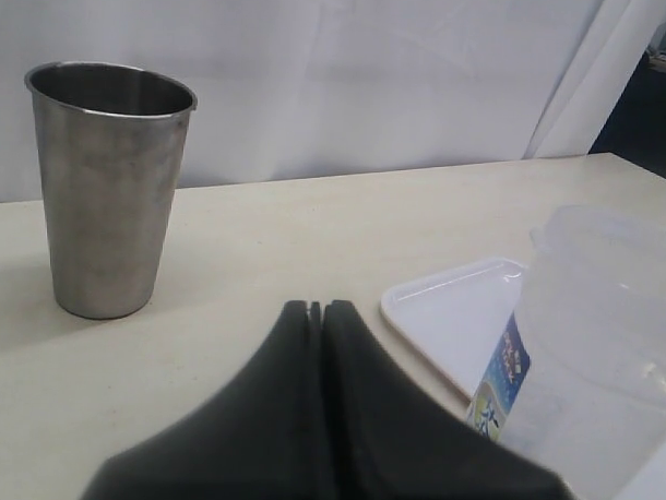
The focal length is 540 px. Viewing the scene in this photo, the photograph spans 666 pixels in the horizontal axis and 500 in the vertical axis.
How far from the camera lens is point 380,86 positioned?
623mm

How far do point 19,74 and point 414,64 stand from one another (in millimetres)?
413

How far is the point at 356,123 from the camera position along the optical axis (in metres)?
0.635

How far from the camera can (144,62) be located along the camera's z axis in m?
0.470

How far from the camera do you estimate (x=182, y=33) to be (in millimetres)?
472

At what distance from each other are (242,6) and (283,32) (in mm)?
50

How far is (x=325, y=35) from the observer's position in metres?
0.546

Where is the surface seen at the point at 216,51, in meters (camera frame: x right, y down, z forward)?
(-0.109, -0.186, 0.496)

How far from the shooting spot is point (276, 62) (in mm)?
534

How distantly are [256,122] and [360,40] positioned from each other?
14.5 centimetres

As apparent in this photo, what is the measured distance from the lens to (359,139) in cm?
64.9

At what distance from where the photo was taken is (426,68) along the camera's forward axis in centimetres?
64.4

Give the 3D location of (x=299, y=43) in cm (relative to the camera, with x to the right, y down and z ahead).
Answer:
(-3.4, -21.0, 53.5)

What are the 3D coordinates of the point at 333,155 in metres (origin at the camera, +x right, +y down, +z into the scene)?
(0.001, -0.114, 0.641)

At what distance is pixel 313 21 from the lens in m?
0.530

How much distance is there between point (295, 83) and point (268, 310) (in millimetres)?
269

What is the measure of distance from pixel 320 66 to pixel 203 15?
0.138 m
